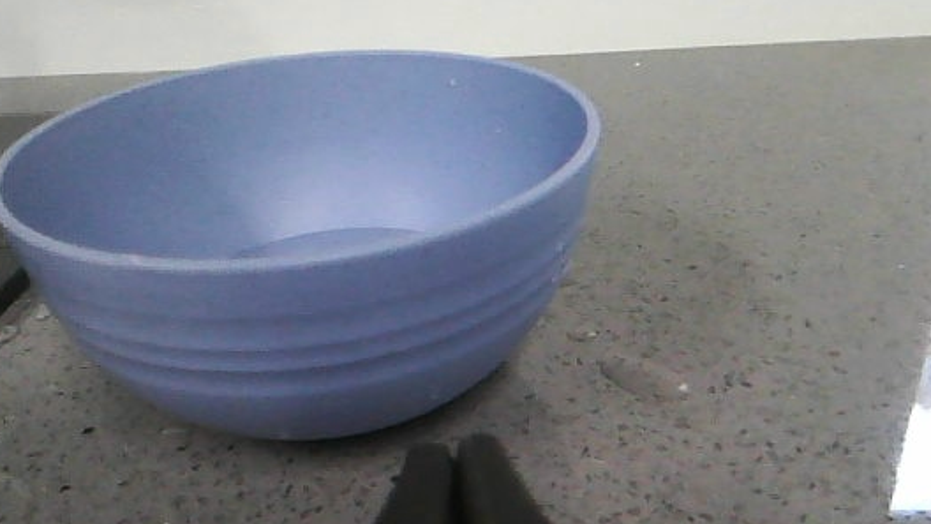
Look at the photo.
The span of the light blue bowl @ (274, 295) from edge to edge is 12.0 cm.
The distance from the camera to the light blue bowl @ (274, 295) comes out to 16.0 cm.
